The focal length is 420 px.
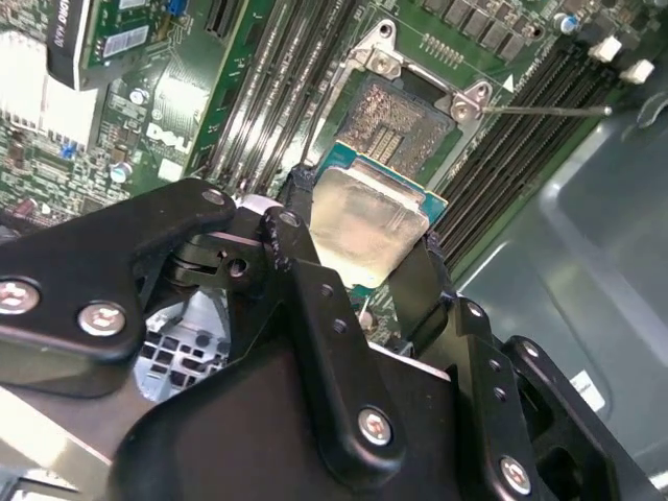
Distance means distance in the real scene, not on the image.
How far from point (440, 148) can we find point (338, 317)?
0.161 meters

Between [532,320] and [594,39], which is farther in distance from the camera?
[532,320]

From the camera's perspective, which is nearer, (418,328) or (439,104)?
(418,328)

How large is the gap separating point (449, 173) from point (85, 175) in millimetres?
202

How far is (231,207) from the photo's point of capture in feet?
0.346

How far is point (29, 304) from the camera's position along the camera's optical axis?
0.057 m

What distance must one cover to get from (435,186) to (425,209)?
0.304ft

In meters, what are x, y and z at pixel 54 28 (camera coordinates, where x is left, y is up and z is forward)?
(0.086, 0.068, 0.127)

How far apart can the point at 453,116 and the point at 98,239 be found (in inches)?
6.97

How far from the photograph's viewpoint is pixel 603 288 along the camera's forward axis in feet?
0.570

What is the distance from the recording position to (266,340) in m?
0.092

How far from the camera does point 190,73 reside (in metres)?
0.199

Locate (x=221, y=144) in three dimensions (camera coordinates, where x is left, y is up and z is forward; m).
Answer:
(0.057, 0.054, 0.215)

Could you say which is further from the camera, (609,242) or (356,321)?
(609,242)

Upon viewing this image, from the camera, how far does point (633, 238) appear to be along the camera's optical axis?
17.2 cm

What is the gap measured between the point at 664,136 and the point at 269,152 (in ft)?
0.601

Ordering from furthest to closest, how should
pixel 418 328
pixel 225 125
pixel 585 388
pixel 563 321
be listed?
pixel 225 125 > pixel 563 321 > pixel 585 388 > pixel 418 328

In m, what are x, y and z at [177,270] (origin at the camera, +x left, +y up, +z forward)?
(0.036, -0.005, 0.097)

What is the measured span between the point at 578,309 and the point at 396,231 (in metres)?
0.098

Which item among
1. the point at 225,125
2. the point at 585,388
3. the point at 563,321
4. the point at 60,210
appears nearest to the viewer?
the point at 585,388

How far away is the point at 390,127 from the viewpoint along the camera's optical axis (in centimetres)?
21.0

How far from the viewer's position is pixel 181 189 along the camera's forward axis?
100mm

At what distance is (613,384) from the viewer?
0.153 meters
